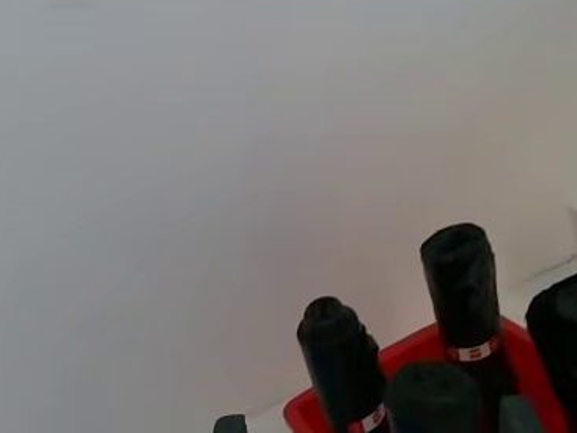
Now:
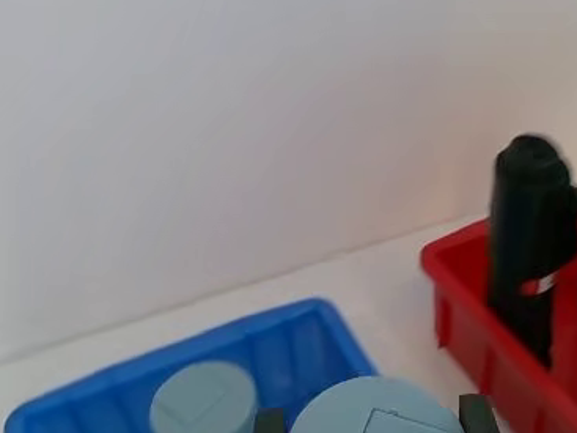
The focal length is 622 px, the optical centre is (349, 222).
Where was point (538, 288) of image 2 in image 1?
[364, 429]
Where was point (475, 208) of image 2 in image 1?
hidden
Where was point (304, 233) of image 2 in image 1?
[207, 403]
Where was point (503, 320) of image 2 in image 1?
out of view
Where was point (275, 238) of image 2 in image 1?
[179, 411]
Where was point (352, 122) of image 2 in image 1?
[229, 298]
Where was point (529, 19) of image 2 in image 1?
[372, 185]
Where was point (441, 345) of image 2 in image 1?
out of view
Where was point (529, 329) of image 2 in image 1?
out of view
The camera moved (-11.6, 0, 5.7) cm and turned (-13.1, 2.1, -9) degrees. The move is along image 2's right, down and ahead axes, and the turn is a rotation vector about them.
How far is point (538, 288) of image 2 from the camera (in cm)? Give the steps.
Same point in image 1: (364, 429)
Lens distortion: small
Without the rotation = (364, 429) rotated by (13.1, -2.1, 9) degrees = (321, 278)
Disparity in x = 321 - 538 = -217 px
Pixels from centre = 321 - 349 = -28 px
Depth = (focal length * move right - pixels from centre * move ahead) / disparity = (622 * (-11.6) - (-28) * 5.7) / (-217) = (-7215.2 - (-159.6)) / (-217) = -7055.6 / (-217) = 32.5 cm
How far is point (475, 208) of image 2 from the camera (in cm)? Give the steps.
Same point in image 1: hidden, so can't triangulate
Depth by eye ≈ 53.3 cm
